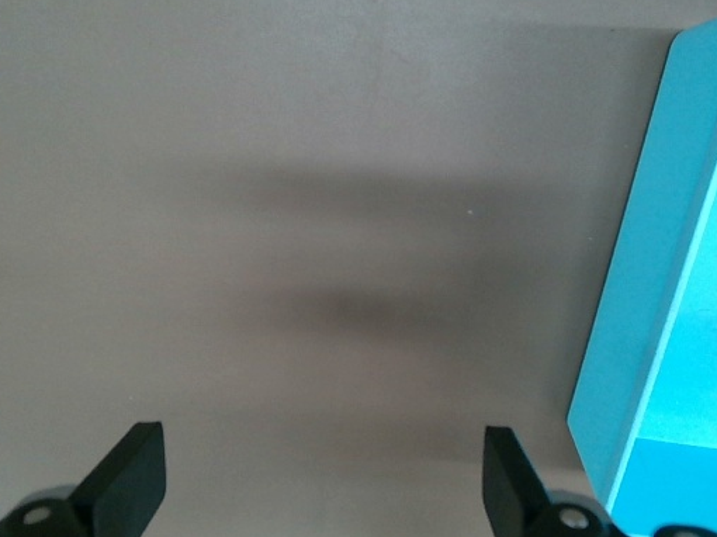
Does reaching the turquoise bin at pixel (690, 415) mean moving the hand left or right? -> Right.
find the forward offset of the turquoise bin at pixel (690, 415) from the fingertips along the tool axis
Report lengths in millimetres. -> ~245 mm.
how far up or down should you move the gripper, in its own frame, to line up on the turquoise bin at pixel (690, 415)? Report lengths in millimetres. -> 105 mm down.
